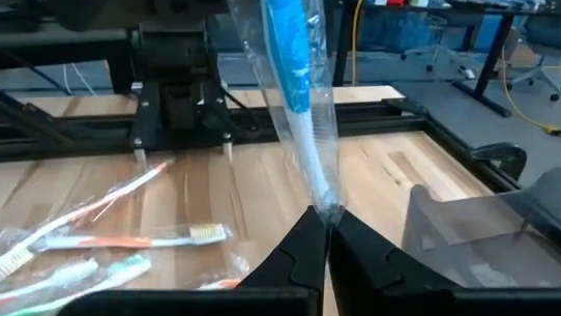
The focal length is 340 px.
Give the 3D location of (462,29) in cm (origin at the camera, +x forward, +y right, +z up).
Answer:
(367.5, 204.9, 144.8)

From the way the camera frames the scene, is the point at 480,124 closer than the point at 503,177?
No

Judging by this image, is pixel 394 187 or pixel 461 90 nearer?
pixel 394 187

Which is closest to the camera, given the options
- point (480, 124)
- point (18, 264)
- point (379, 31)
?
point (18, 264)

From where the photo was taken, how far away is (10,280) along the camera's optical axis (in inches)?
10.66

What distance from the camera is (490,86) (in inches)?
131.28

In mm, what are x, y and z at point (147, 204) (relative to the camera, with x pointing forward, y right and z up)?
(356, -140, -49)

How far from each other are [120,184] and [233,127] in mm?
156

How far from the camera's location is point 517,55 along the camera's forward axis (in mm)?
3454

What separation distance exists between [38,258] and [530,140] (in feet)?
9.763

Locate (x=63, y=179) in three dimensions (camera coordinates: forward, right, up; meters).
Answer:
(0.380, -0.242, -0.024)

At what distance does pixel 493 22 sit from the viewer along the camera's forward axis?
11.828 ft

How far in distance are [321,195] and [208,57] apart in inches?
13.62

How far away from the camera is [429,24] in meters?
3.511

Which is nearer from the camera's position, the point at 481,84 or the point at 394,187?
the point at 394,187

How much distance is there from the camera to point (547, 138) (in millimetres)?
2465

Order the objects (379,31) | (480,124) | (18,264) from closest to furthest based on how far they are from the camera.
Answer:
(18,264) < (480,124) < (379,31)

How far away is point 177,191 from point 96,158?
125 millimetres

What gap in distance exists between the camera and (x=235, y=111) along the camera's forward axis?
507 millimetres

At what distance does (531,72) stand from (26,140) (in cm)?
421.9

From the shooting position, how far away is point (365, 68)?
11.312 feet

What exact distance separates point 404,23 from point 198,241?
3.706m

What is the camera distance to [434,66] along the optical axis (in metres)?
3.571
